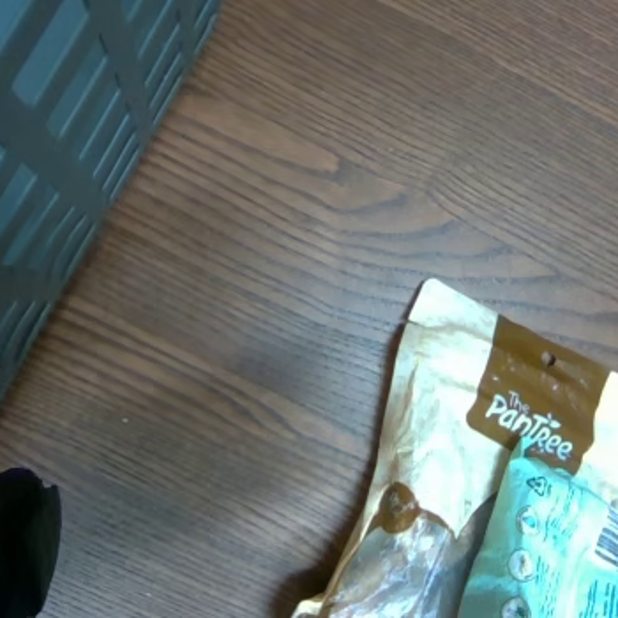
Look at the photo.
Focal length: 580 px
The axial distance from the jaws to the crinkled beige snack pouch seen at (497, 391) is 16 cm.
Measured left/right from the fingertips, the crinkled beige snack pouch seen at (497, 391) sits 8 cm right.
